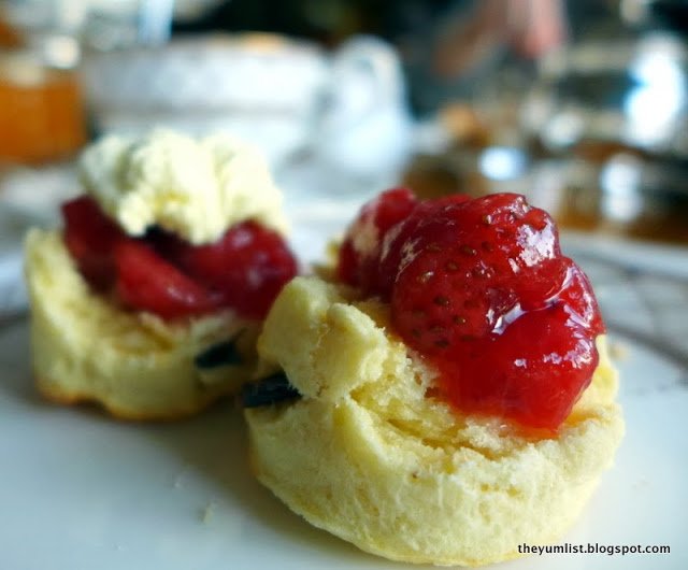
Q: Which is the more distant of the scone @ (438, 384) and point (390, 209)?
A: Point (390, 209).
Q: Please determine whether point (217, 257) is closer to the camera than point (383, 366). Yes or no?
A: No.
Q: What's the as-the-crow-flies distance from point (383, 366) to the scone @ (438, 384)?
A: Approx. 0.8 cm.
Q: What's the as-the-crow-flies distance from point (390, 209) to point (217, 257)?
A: Approx. 3.4 cm.
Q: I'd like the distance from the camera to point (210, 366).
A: Approx. 18.2 cm.
